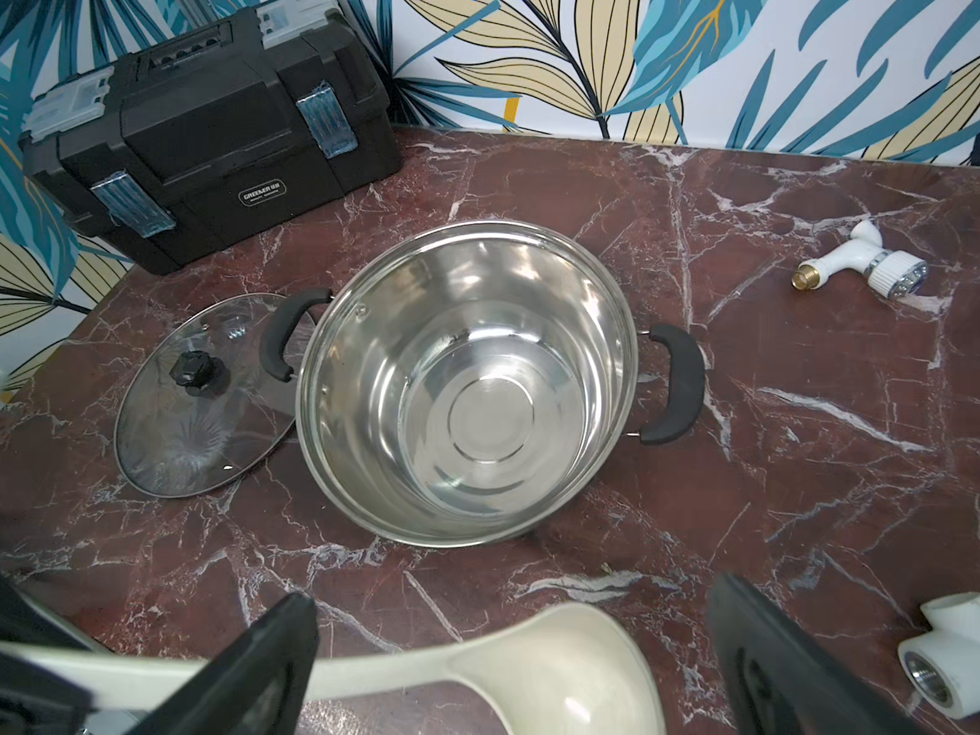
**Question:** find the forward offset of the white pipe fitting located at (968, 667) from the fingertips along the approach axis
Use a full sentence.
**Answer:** Moving straight along its axis, the tool tip reaches the level of the white pipe fitting located at (968, 667) after 85 mm.

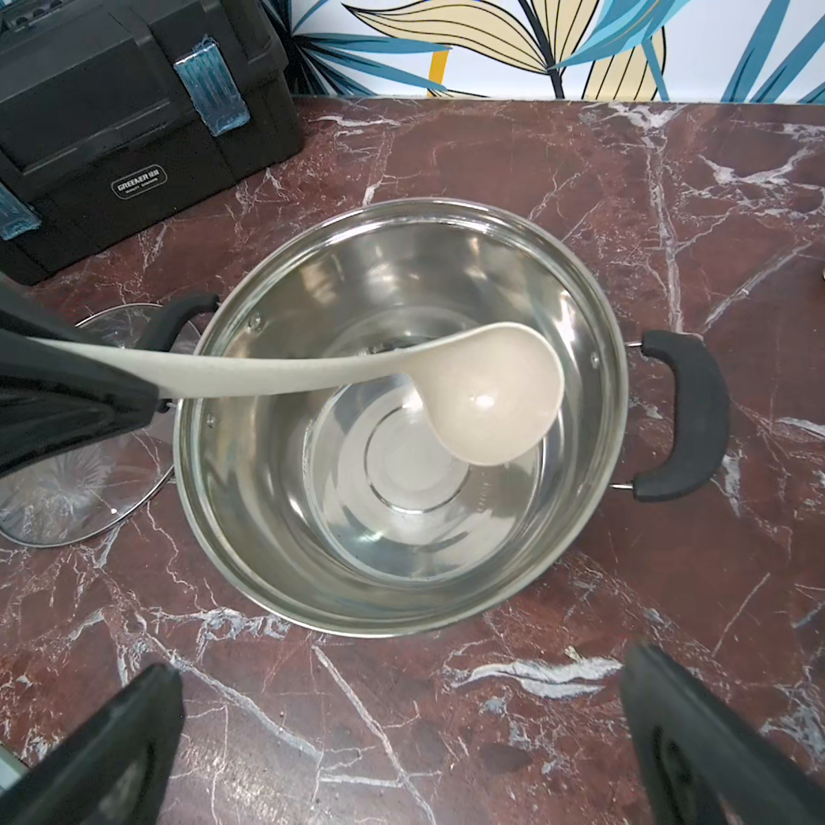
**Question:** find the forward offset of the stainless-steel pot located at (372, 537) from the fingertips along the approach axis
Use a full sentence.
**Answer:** Moving straight along its axis, the tool tip reaches the level of the stainless-steel pot located at (372, 537) after 206 mm.

